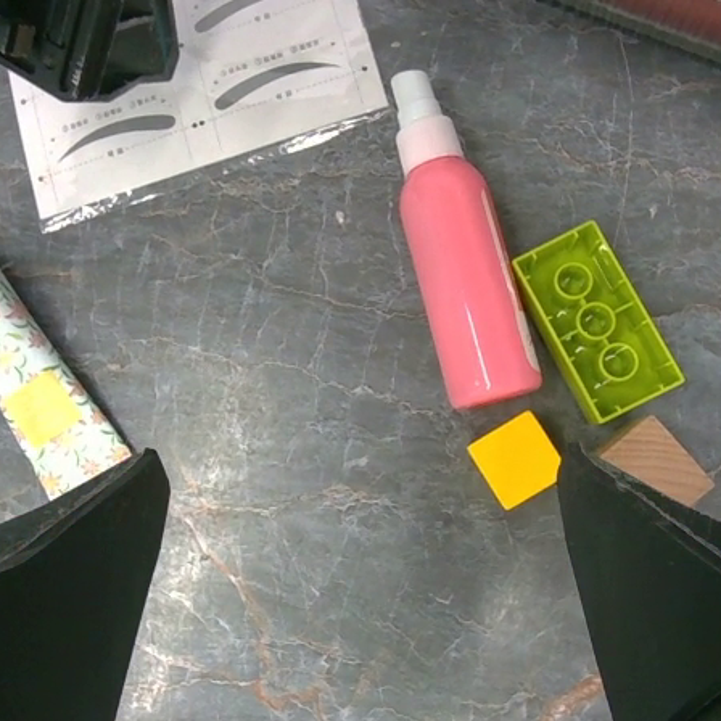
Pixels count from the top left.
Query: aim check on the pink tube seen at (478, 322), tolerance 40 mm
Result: no
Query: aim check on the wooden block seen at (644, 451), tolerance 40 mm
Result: no
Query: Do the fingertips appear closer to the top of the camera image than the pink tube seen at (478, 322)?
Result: no
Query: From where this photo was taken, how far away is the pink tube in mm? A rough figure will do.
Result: 233 mm
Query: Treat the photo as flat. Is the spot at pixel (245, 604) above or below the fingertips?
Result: below
